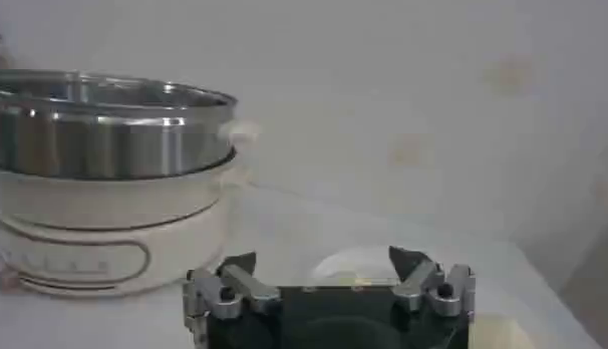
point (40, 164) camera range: 0.325m.
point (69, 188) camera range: 0.335m.
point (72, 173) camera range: 0.331m.
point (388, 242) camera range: 0.611m.
